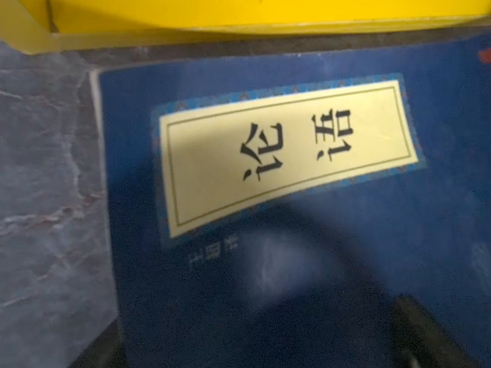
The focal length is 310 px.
Along the camera's viewing axis, the pale-yellow label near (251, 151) is 9 centimeters out.
To face the pale-yellow label head-on, the hand should translate 0 centimeters to the left and 4 centimeters up.
